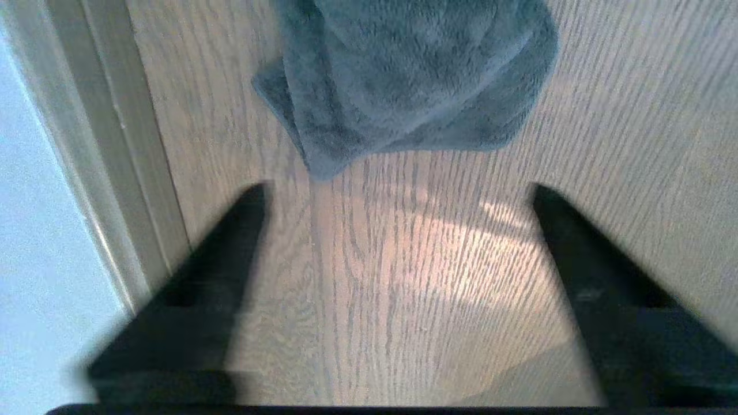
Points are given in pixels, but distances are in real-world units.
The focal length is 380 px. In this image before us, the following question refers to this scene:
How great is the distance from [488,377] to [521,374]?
3.3 centimetres

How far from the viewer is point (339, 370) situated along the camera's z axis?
1.357 ft

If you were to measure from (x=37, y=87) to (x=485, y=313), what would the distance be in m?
0.350

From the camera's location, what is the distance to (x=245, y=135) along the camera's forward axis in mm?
268

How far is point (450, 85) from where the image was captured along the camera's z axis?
0.680ft

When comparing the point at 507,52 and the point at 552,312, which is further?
the point at 552,312

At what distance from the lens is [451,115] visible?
236 mm

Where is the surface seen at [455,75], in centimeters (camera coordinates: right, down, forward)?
(4.8, -7.5, 20.5)

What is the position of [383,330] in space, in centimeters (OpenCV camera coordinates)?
(1.5, 11.5, 37.0)

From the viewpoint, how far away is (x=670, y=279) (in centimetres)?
29.4

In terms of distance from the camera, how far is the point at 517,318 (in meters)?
0.340

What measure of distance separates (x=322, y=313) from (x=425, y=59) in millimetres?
256

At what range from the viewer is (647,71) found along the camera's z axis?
0.215m

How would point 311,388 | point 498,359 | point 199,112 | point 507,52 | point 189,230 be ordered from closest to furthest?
point 507,52, point 199,112, point 189,230, point 498,359, point 311,388

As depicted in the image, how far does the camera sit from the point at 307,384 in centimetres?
43.6

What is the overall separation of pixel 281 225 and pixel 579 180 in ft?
0.741

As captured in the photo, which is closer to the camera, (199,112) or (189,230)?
(199,112)

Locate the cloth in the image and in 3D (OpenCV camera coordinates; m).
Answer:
[403,75], at (0.019, -0.075, 0.204)
